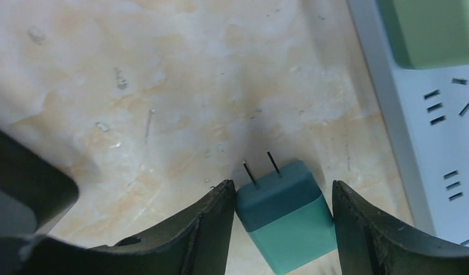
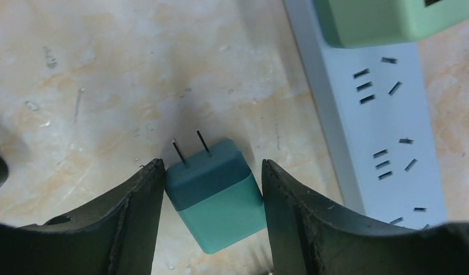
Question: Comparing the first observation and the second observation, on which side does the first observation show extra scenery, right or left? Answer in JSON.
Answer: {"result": "left"}

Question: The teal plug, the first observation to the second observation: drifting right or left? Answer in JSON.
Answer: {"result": "left"}

